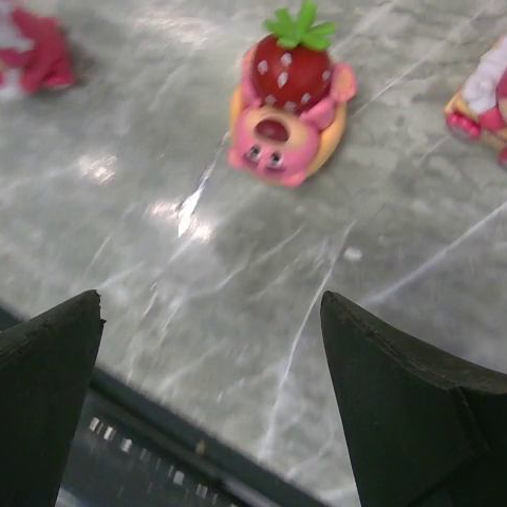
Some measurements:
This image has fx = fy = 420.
my fingertips and the strawberry toy located at [293, 63], less than 3 inches apart?
no
